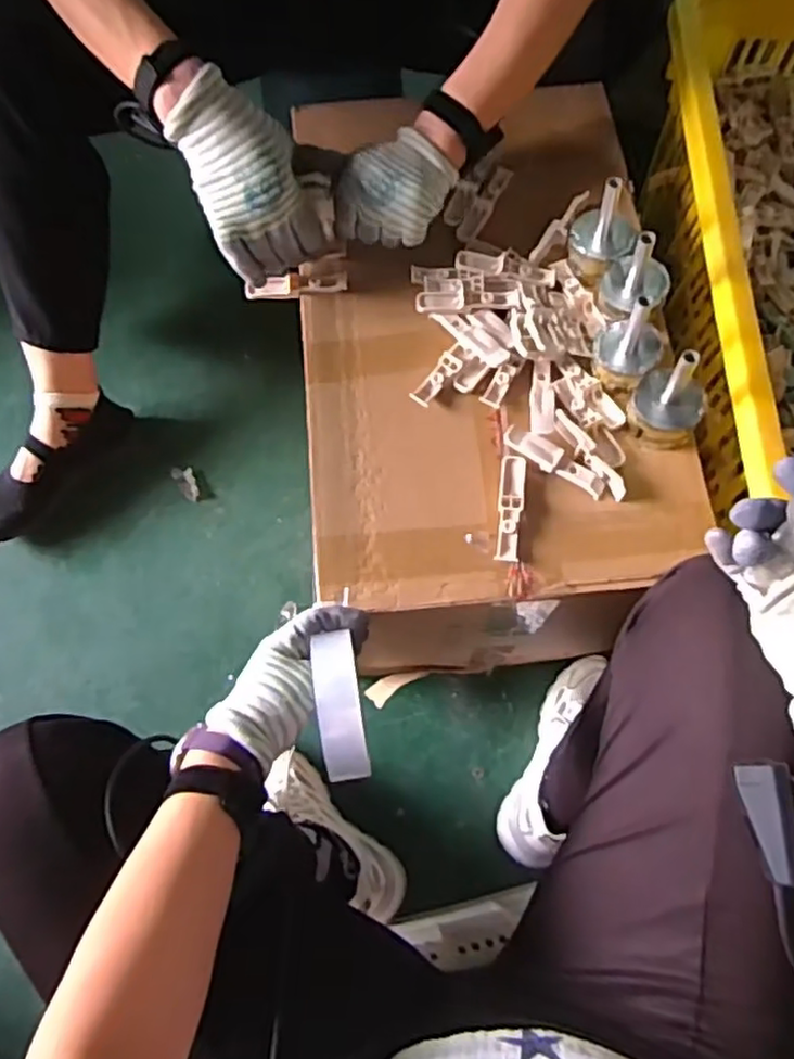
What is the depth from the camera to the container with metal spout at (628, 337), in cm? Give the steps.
Edges: (643, 296), (607, 388)
True span across the view ≈ 8.8 cm
Span in the image = √((643 − 607)² + (388 − 296)²) = 99 px
Focal length ≈ 730 px
Depth = focal length × true span / span in the image = 730 × 8.8 / 99 = 64.9 cm
